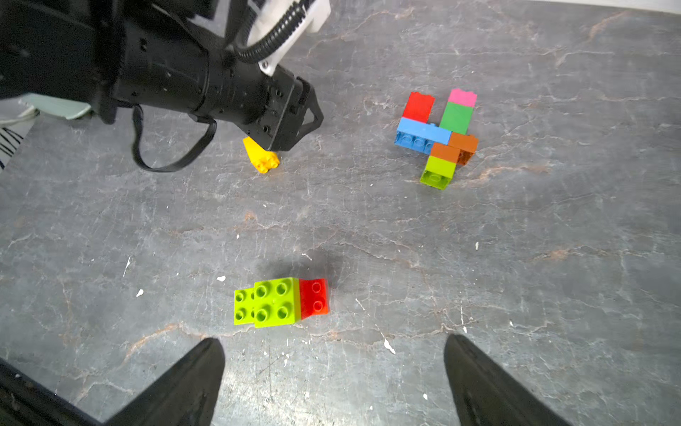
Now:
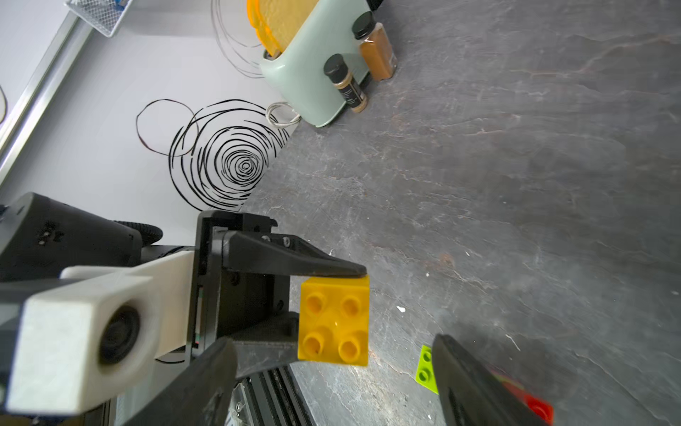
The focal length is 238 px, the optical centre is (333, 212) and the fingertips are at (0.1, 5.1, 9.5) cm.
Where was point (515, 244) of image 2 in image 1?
[294, 186]
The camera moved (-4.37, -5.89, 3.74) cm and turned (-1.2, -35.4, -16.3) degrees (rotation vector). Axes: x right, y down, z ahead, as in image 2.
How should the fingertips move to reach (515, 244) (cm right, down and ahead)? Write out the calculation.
In image 1: (294, 186)
Lens distortion: small
Without the rotation = (294, 186) rotated by (1.2, 35.4, 16.3) degrees = (459, 190)
Parallax in x = 459 - 515 = -56 px
Pixels from centre = 459 - 333 = 126 px
Depth = (focal length · move right - pixels from centre · move ahead) / parallax = (238 · (-4.37) - 126 · 3.74) / (-56) = (-1040.06 - 471.24) / (-56) = -1511.3 / (-56) = 27.0 cm
Right of the camera = (x - centre x) · depth / focal length = (515 - 333) · 27.0 / 238 = 20.6 cm
Down from the camera = (y - centre y) · depth / focal length = (244 - 212) · 27.0 / 238 = 3.6 cm
From the fingertips = (right, down, depth) - fingertips = (20.6, 3.6, 27.0) - (0.1, 5.1, 9.5) = (20.5, -1.5, 17.5) cm
Between the fingers? no
